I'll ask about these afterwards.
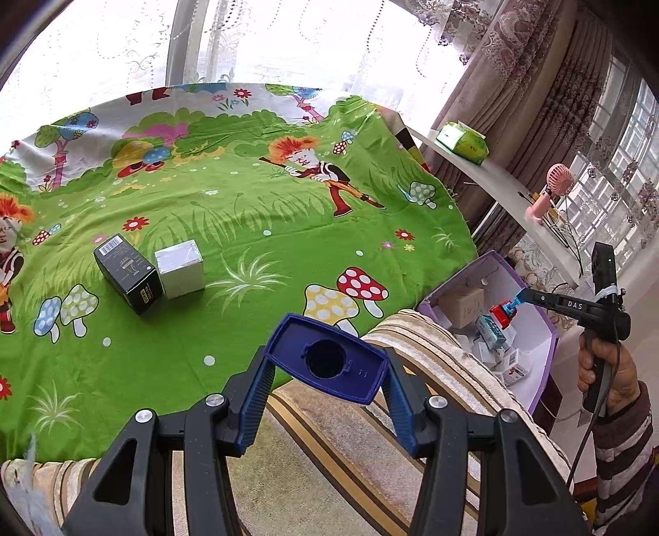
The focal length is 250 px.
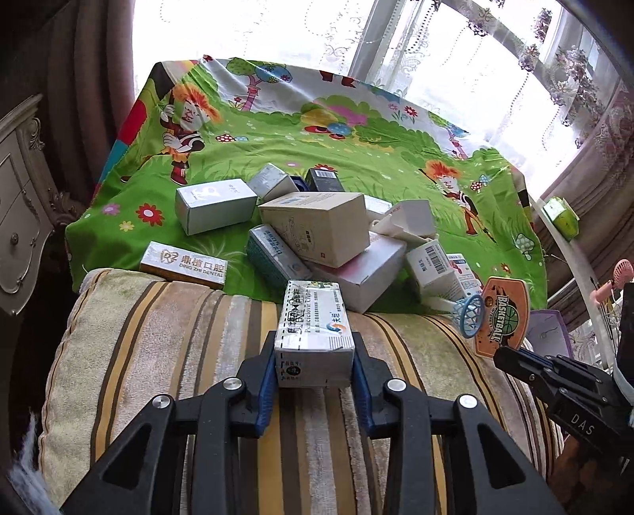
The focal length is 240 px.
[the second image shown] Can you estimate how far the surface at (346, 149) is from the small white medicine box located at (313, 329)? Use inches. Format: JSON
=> {"value_in": 19}
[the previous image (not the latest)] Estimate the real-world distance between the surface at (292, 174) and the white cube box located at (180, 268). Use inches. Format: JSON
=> {"value_in": 12}
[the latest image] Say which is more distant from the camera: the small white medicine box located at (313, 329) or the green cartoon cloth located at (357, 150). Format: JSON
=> {"value": "green cartoon cloth"}
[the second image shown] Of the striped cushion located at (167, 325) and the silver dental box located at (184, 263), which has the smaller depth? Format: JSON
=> {"value": "striped cushion"}
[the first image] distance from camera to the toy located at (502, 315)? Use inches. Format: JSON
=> {"value_in": 12}
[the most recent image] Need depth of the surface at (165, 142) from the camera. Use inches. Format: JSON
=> {"value_in": 12}
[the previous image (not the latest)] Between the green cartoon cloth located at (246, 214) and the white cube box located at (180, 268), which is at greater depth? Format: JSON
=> {"value": "green cartoon cloth"}
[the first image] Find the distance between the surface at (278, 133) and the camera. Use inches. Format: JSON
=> {"value_in": 19}
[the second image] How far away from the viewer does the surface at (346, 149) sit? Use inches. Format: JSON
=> {"value_in": 19}
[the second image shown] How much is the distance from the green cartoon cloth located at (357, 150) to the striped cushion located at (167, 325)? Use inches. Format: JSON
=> {"value_in": 20}
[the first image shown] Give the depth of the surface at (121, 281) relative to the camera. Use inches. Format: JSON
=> {"value_in": 7}
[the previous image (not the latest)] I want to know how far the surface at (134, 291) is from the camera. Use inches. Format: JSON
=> {"value_in": 7}
